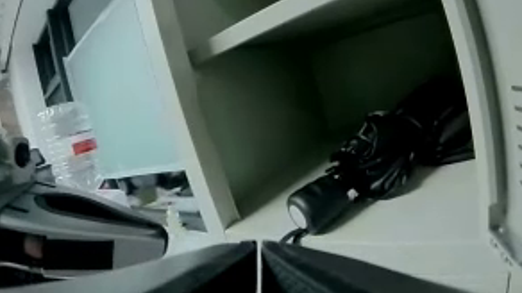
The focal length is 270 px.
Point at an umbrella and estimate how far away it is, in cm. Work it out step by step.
Pixel: (381, 150)
Opposite edges: (359, 129), (392, 195)
Span in pixels = √((392 − 359)² + (195 − 129)²) = 74 px
Physical span ≈ 7.1 cm
Distance = focal length × physical span / span in pixels = 270 × 7.1 / 74 = 25.9 cm
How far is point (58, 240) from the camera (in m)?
0.118
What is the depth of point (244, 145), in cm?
36.6
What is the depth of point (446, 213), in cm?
18.3
